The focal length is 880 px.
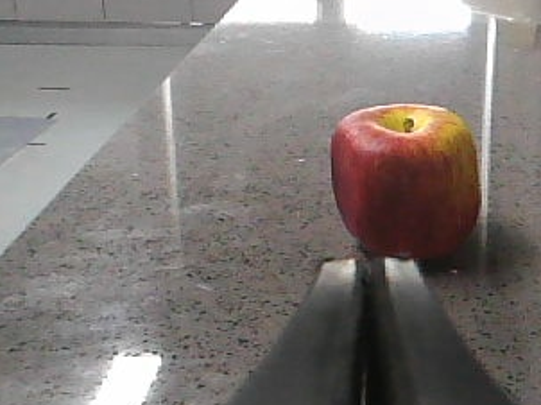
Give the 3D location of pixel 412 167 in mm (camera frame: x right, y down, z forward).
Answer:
(61, -15, 380)

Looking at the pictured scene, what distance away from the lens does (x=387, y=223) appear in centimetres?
39.1

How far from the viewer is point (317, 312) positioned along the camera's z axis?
0.352 feet

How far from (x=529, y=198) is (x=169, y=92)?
0.308 meters

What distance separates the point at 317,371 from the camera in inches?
3.63

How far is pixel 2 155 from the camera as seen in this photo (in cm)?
301.7

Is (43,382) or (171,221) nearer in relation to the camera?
(43,382)

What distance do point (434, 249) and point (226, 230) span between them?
0.349 feet

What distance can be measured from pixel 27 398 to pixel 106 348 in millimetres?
36

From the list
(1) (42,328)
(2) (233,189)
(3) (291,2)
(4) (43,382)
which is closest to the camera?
(4) (43,382)

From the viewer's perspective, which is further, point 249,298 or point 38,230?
point 38,230

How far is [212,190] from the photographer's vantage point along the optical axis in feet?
1.606

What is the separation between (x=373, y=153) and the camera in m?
0.381

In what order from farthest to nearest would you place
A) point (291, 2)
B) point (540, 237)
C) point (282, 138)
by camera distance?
point (291, 2) > point (282, 138) > point (540, 237)

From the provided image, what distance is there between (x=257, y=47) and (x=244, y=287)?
0.434m

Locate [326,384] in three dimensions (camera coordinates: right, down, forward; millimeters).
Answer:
(6, 18, 89)

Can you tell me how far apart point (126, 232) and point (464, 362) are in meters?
0.365

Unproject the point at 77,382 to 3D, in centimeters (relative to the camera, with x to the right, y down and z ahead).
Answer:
(-6.9, 6.4, 33.9)

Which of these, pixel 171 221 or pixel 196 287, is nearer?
pixel 196 287

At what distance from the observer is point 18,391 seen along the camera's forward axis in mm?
337

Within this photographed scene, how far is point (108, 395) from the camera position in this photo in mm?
331

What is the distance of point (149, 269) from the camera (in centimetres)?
41.2

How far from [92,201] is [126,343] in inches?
5.60
